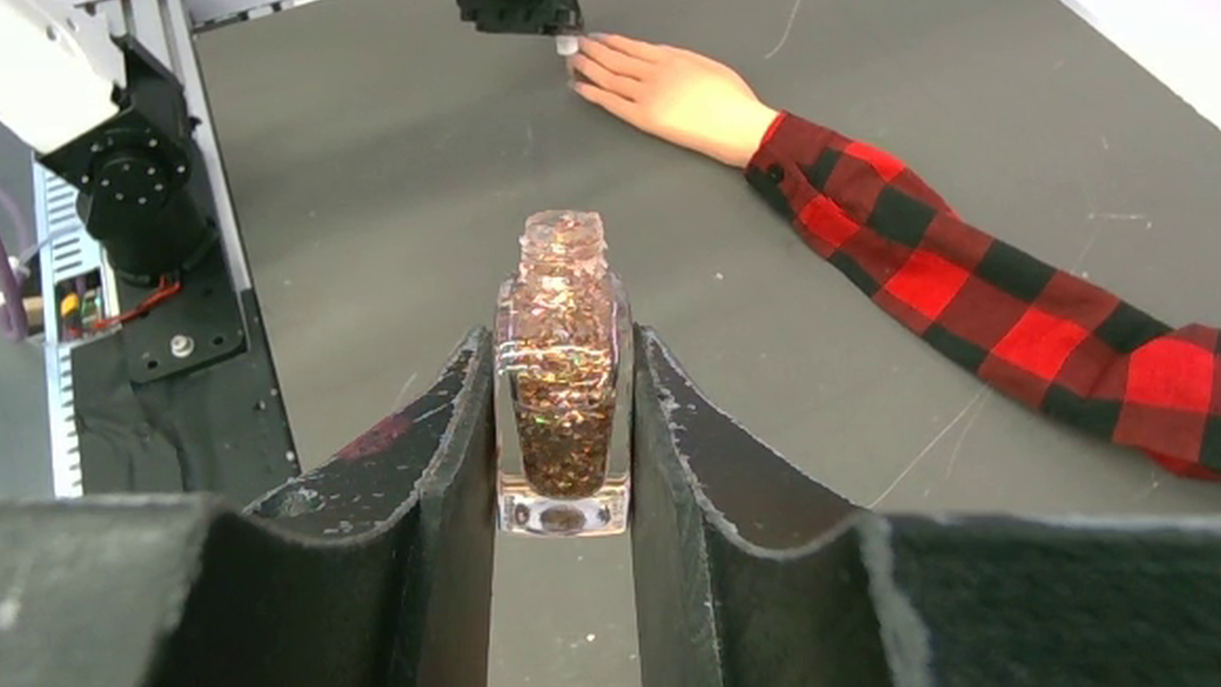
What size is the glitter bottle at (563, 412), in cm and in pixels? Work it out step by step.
True span: about 5.3 cm
Endpoints: (563, 211), (563, 534)
Span in the image = 534 - 211 = 323 px
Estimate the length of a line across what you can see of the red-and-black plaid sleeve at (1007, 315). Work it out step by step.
True span: about 7.7 cm
Endpoints: (977, 374), (1036, 260)
Span in the image = sqrt((1036 - 977)^2 + (374 - 260)^2) = 128 px
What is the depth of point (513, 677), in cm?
40.8
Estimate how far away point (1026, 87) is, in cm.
65.2
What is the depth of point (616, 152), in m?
0.614
